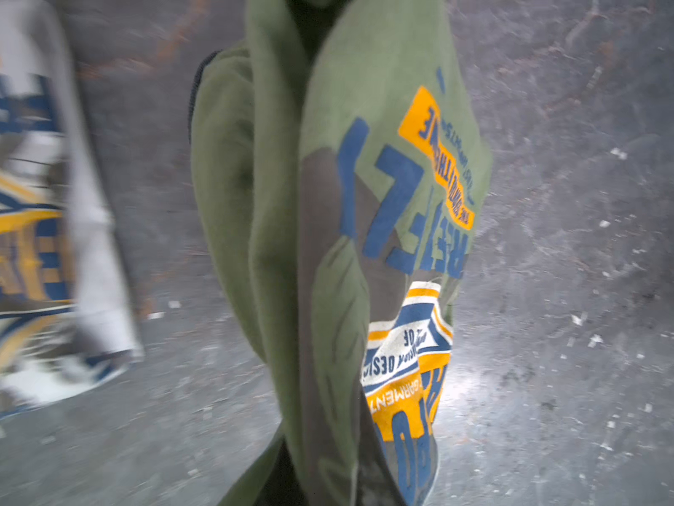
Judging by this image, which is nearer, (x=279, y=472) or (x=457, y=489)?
(x=279, y=472)

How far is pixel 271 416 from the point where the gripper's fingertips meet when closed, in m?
0.14

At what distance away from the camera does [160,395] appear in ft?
0.65

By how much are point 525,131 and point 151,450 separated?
0.35 meters

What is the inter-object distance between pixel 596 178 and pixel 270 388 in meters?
0.29

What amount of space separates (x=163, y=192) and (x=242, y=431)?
0.550 feet

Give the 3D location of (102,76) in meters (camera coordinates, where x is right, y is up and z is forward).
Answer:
(-0.152, 0.107, 0.177)

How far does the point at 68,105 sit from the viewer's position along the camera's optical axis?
0.17 meters

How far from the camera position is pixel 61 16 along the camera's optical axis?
0.17 m

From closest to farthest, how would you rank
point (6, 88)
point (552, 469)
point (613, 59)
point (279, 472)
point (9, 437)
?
1. point (279, 472)
2. point (6, 88)
3. point (9, 437)
4. point (613, 59)
5. point (552, 469)

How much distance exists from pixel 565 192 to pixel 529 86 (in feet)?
0.27

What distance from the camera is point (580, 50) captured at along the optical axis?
8.52 inches

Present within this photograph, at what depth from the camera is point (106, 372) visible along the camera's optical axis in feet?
0.57

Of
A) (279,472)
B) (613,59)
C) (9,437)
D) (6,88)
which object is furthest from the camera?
(613,59)

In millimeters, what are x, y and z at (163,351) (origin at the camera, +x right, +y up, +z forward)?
(-121, -64, 196)

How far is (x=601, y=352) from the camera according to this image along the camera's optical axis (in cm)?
24.1

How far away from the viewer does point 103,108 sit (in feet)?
0.58

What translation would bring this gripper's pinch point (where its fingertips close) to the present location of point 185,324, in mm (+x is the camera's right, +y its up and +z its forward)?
(-103, 2, 101)

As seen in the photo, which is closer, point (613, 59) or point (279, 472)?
point (279, 472)

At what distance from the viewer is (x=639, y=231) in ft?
0.78

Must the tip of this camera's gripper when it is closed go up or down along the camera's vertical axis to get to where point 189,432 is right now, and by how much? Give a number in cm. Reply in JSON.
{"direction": "down", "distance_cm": 7.2}

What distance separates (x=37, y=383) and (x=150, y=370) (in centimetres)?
5.6

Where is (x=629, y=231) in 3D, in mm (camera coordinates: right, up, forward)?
(238, 17, 235)

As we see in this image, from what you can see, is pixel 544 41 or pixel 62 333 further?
pixel 544 41

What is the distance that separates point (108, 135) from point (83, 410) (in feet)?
0.57

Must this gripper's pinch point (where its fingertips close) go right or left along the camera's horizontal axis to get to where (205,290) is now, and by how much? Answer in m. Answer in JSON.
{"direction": "left", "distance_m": 0.089}

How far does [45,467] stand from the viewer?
19.3cm
